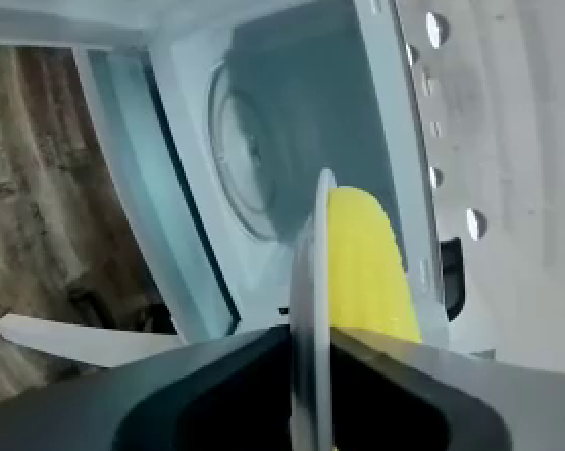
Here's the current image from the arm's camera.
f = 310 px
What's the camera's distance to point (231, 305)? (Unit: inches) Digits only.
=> 14.6
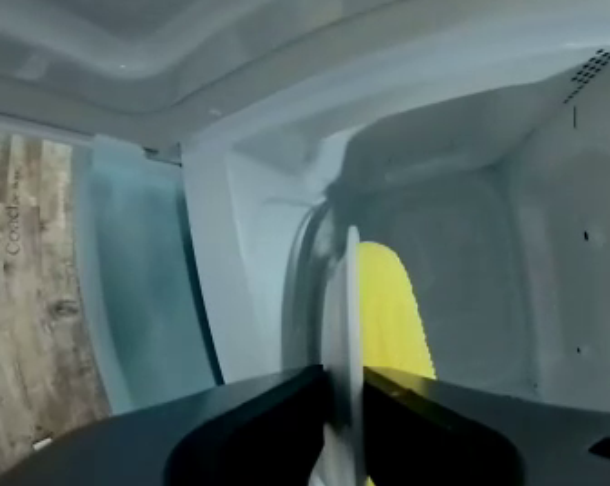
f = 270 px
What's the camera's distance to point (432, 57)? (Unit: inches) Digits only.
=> 3.1
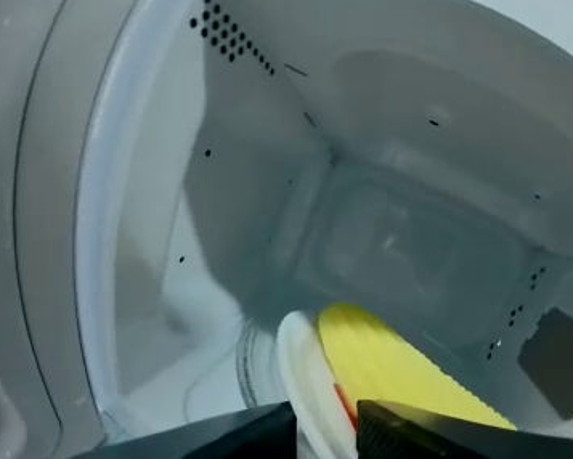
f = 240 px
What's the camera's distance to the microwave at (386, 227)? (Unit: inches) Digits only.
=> 10.2
